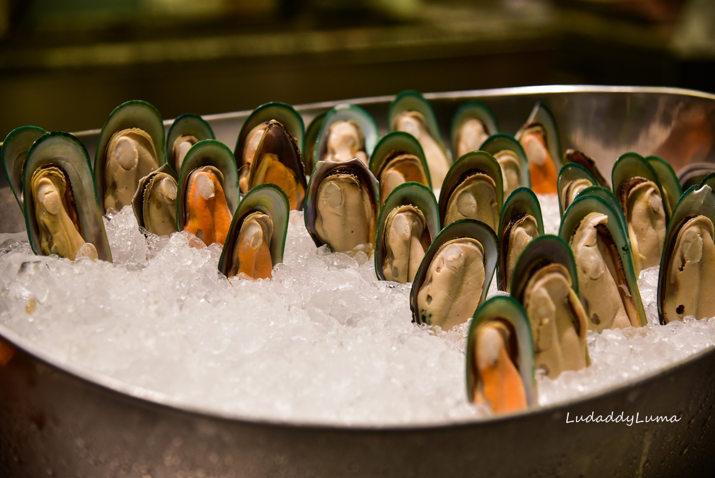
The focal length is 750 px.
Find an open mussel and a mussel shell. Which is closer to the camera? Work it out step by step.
Open mussel: pixel (553, 304), depth: about 43.4 cm
Mussel shell: pixel (615, 233), depth: about 49.9 cm
Comparison: 43.4 < 49.9
Closer: open mussel
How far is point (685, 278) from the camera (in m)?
0.52
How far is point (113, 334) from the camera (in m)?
0.46
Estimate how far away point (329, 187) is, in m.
0.57
